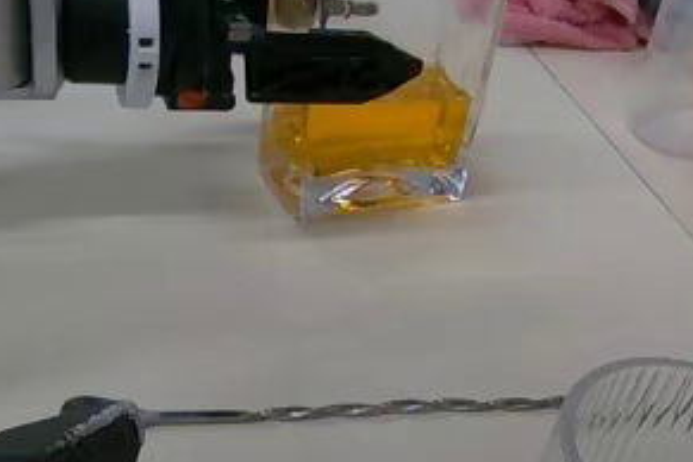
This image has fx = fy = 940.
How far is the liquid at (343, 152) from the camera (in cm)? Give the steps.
Physical span ≈ 9.4 cm
Endpoints: (263, 168), (466, 128)
Apparent span = √((466 − 263)² + (168 − 128)²) = 207 px
Distance = focal length × physical span / apparent span = 940 × 9.4 / 207 = 42.7 cm
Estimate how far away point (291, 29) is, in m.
0.37
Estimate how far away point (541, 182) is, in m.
0.49
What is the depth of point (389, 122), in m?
0.41
